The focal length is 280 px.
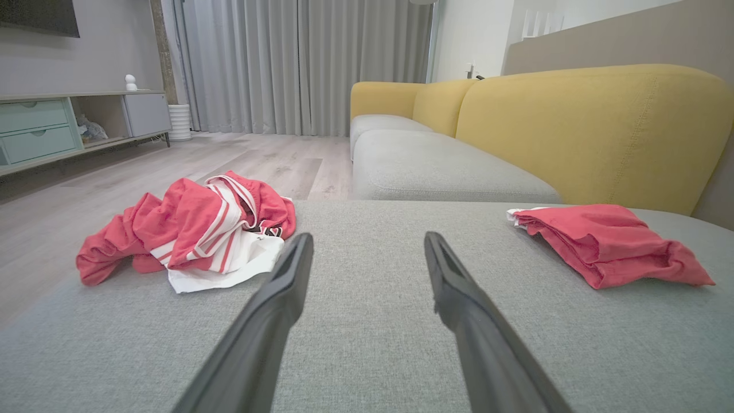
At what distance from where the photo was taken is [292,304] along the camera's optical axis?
8.0 cm

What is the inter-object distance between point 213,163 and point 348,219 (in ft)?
6.936

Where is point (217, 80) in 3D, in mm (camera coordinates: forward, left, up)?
(3372, 1836, 1698)

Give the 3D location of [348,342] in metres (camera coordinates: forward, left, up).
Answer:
(0.220, 0.014, -0.097)

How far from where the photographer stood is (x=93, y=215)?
1254 mm

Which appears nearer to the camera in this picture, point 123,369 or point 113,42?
point 123,369

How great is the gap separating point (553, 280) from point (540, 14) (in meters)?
2.030

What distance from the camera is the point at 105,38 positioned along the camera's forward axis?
2.166m

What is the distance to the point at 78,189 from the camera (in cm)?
152.9

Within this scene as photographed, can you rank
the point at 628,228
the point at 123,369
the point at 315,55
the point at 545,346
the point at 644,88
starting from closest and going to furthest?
the point at 123,369 < the point at 545,346 < the point at 628,228 < the point at 644,88 < the point at 315,55

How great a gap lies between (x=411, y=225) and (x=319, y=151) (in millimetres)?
2556

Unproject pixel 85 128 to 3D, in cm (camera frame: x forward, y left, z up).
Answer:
(188.4, 198.7, 64.3)

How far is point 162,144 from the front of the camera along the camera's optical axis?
2683 millimetres

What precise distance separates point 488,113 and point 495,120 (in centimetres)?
8.7

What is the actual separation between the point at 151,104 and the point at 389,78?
255.0 centimetres

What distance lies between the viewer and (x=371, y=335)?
0.226m

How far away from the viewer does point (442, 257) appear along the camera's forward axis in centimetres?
9.1

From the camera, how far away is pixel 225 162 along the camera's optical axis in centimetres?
221.3

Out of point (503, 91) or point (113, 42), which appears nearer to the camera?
point (503, 91)

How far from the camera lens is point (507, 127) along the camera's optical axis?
1.149 m

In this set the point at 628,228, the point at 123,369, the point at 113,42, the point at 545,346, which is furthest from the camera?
the point at 113,42

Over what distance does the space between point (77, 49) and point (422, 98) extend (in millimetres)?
2703

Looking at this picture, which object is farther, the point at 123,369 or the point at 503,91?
the point at 503,91
